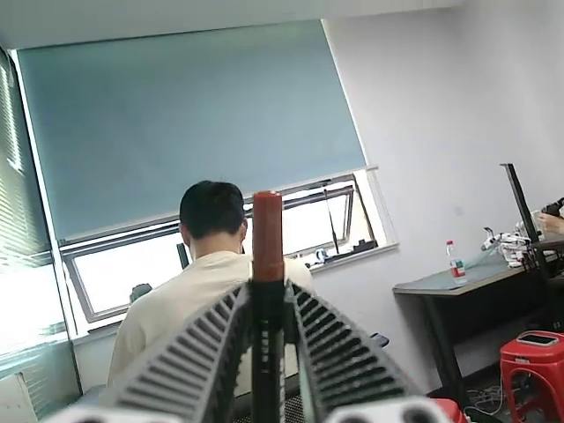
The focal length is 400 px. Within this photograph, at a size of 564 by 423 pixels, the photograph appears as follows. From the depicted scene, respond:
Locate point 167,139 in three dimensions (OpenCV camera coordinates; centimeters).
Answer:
(-63.5, -40.5, 220.3)

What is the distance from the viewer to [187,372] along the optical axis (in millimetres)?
89

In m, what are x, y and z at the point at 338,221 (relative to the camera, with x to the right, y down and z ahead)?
(0.354, 0.055, 2.494)

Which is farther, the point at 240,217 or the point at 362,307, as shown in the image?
the point at 362,307

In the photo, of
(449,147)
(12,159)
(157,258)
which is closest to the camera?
(12,159)

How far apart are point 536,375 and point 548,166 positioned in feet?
5.10

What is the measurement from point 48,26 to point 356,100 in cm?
175.5

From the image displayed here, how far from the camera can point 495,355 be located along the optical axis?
2204 millimetres

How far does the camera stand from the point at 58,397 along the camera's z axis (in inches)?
65.42

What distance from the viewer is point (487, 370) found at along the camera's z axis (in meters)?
2.18

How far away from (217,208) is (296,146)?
1.43m

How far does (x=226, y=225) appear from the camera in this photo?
103.6 cm

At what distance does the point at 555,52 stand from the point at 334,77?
1369 mm

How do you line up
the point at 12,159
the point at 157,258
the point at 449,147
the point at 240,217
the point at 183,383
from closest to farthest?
the point at 183,383, the point at 240,217, the point at 12,159, the point at 157,258, the point at 449,147

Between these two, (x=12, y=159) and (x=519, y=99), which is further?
(x=519, y=99)

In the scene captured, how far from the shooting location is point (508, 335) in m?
2.23

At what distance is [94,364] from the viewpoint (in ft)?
6.44

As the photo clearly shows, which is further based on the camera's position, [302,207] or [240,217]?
[302,207]

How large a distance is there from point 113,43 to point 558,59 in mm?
2661

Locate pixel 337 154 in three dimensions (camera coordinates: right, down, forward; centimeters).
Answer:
(33.9, -35.6, 243.1)

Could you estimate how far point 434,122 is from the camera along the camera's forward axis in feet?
8.71

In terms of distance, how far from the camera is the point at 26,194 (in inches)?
74.19

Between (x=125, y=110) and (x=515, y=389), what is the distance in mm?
2334
